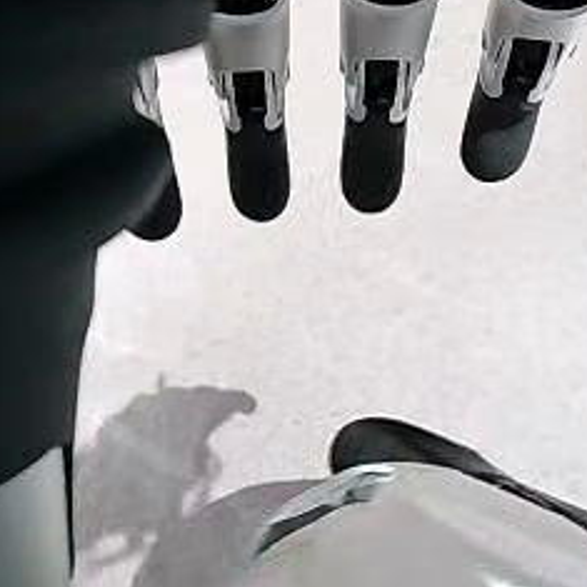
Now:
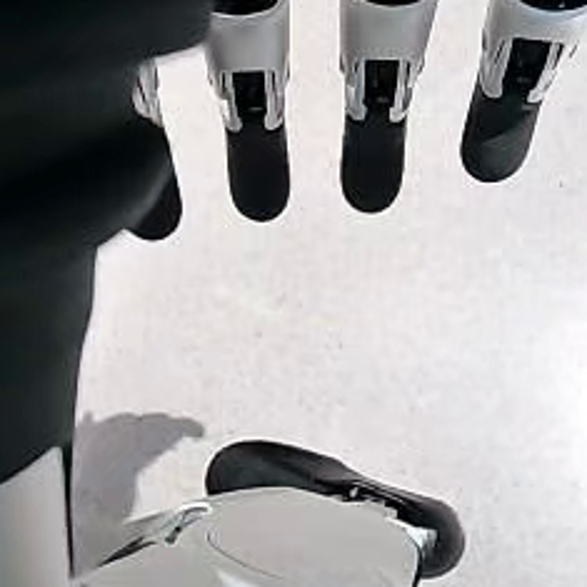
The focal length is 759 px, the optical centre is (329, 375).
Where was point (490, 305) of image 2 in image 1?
out of view
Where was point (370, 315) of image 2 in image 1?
[532, 304]
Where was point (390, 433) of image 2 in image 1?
[539, 430]
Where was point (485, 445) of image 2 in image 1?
out of view
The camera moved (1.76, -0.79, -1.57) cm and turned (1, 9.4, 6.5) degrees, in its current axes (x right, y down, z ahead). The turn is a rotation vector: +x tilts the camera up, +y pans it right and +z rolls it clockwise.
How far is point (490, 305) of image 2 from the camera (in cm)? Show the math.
In image 1: out of view, so can't triangulate
Depth by eye ≈ 58.9 cm
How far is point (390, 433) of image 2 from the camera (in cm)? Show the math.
In image 1: (539, 430)
Lens distortion: small
Without the rotation = (539, 430) rotated by (-1, -9.4, -6.5) degrees = (415, 425)
Shift in x = 415 - 390 = 25 px
Pixels from centre = 415 - 329 = 86 px
Depth = (focal length · move right - pixels from centre · move ahead) / shift = (759 · 1.76 - 86 · (-1.57)) / 25 = (1335.84 - (-135.02)) / 25 = 1470.86 / 25 = 58.8 cm
